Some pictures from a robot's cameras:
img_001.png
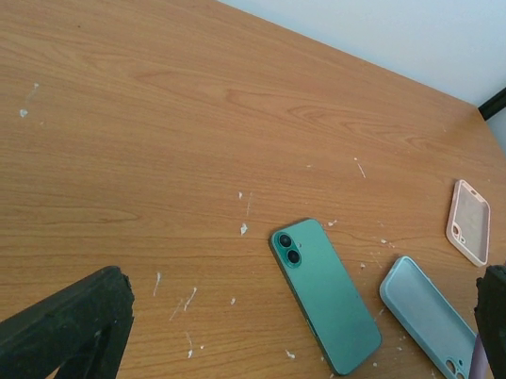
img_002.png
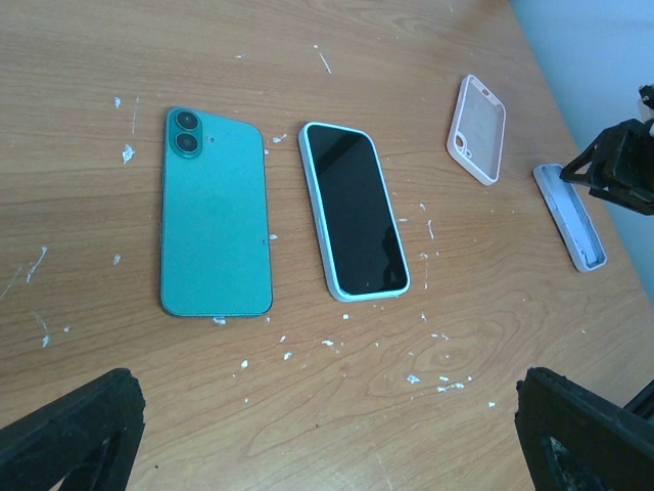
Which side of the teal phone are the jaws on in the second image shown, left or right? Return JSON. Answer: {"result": "right"}
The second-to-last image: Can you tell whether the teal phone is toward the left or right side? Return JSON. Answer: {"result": "right"}
